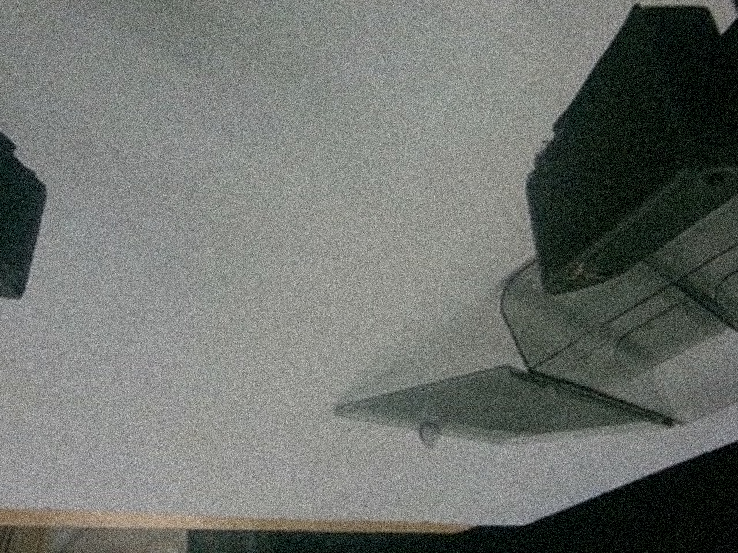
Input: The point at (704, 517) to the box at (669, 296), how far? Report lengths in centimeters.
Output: 65.7 cm.
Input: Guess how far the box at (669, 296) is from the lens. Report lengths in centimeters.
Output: 28.7 cm.
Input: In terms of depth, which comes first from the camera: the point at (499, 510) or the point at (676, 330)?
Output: The point at (676, 330).
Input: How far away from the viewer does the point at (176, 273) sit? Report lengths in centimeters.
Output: 19.0 cm.
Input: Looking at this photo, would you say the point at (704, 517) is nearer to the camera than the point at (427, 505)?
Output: No.
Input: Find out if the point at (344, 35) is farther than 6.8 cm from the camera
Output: Yes.
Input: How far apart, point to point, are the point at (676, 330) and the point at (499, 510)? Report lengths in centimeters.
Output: 37.7 cm.
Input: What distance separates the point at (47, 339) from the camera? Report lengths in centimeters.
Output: 20.3 cm.
